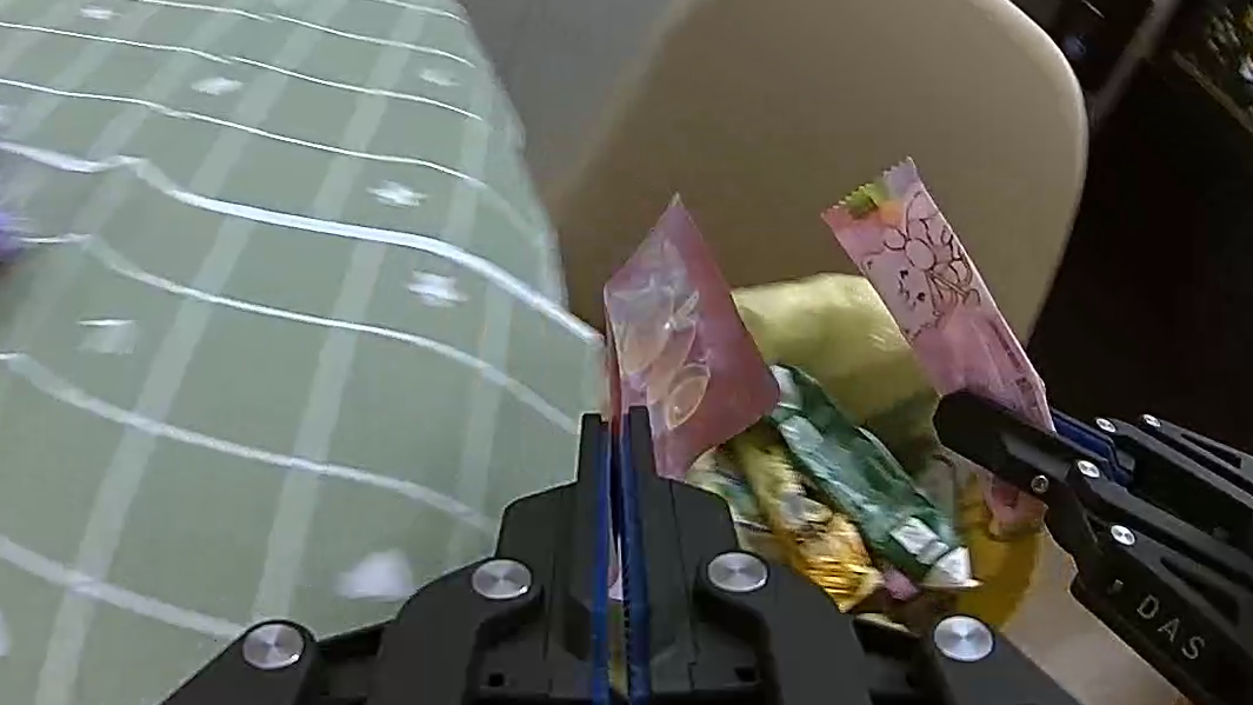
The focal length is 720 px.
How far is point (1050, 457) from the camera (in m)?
0.16
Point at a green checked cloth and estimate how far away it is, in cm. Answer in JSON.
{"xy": [274, 364], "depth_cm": 19.3}
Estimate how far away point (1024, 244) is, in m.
0.54
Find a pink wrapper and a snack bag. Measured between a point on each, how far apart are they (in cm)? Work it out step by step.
Pink wrapper: at (890, 226), depth ≈ 18.7 cm
Snack bag: at (686, 358), depth ≈ 13.7 cm
Gap across the image ≈ 6.8 cm
Depth gap = 18.7 - 13.7 = 5.0 cm
Total distance = √(gap across the image² + depth gap²) = √(6.8² + 5.0²) = 8.4 cm
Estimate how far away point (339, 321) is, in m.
0.21
